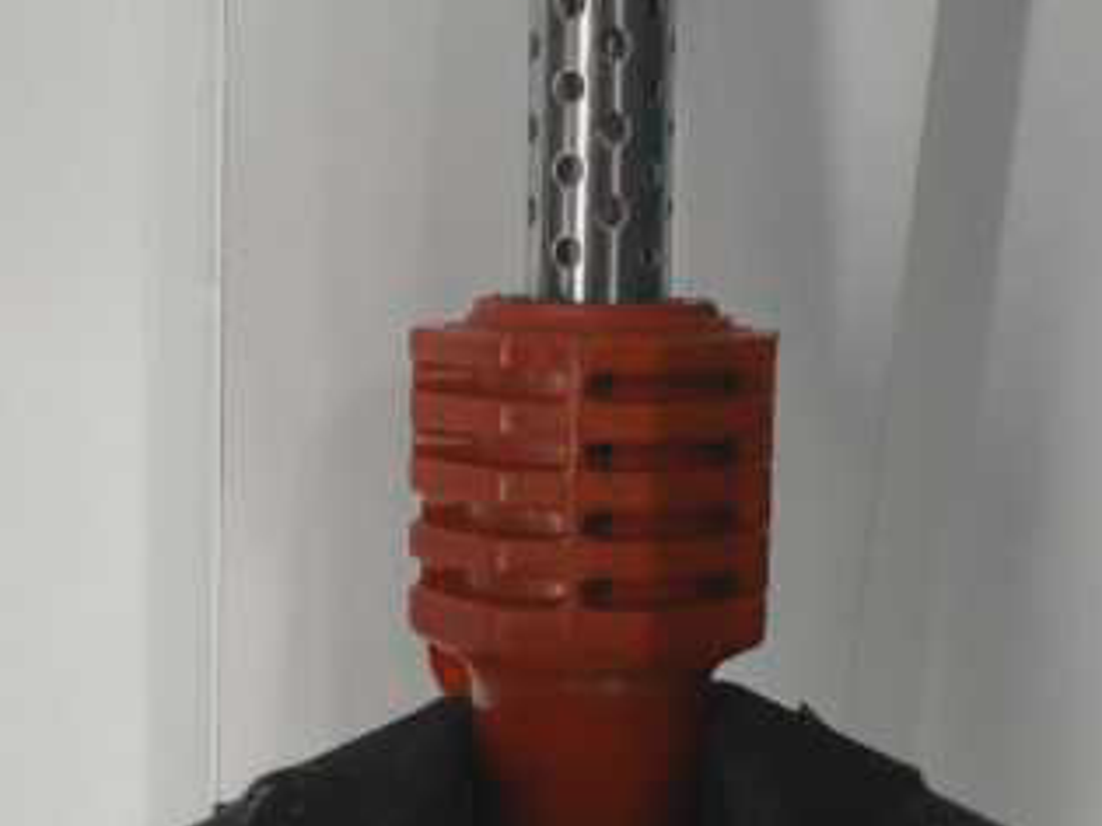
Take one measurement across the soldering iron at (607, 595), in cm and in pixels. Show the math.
True span ≈ 2.4 cm
Endpoints: (411, 595), (764, 595)
Apparent span = 764 - 411 = 353 px
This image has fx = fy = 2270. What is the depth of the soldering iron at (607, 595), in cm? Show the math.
Distance = focal length × true span / apparent span = 2270 × 2.4 / 353 = 15.4 cm
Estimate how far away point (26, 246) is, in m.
0.198
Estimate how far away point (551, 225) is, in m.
0.153
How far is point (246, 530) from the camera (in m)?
0.202
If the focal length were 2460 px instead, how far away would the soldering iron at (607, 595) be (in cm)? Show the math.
Distance = focal length × true span / apparent span = 2460 × 2.4 / 353 = 16.7 cm
